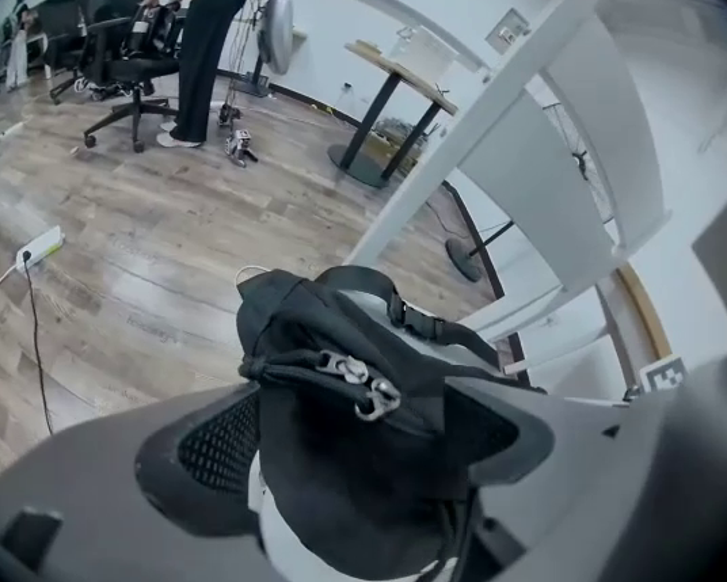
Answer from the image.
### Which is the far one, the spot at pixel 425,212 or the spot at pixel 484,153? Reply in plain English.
The farther one is the spot at pixel 425,212.

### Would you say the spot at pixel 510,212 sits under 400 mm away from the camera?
Yes.

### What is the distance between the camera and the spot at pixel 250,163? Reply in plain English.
Roughly 936 mm from the viewpoint.

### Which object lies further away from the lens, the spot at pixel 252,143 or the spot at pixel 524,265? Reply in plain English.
The spot at pixel 524,265 is more distant.

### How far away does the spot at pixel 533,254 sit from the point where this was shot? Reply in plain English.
Roughly 1403 mm.

